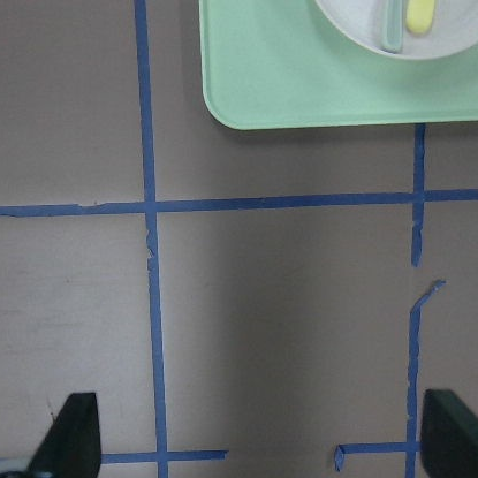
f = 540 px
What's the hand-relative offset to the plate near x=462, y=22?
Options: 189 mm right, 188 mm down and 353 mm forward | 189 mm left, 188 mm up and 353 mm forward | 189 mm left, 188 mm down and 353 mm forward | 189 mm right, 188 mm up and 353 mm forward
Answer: 189 mm right, 188 mm up and 353 mm forward
